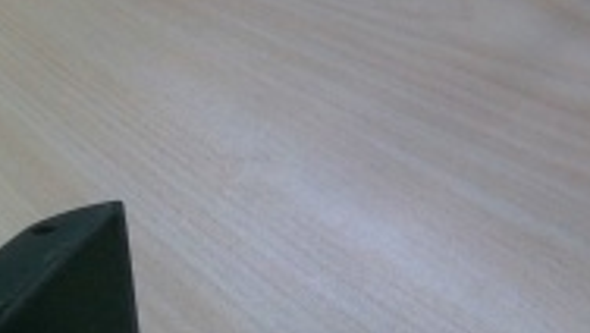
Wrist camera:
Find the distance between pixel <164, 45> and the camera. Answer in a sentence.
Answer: Looking through the camera, pixel <164, 45> is about 202 mm away.
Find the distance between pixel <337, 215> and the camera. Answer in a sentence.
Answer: Looking through the camera, pixel <337, 215> is about 153 mm away.
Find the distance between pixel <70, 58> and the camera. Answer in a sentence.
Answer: Looking through the camera, pixel <70, 58> is about 209 mm away.
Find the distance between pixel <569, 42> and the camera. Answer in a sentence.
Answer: Looking through the camera, pixel <569, 42> is about 166 mm away.
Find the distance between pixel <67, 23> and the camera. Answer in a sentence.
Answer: Looking through the camera, pixel <67, 23> is about 219 mm away.
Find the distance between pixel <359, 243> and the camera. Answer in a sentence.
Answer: Looking through the camera, pixel <359, 243> is about 147 mm away.
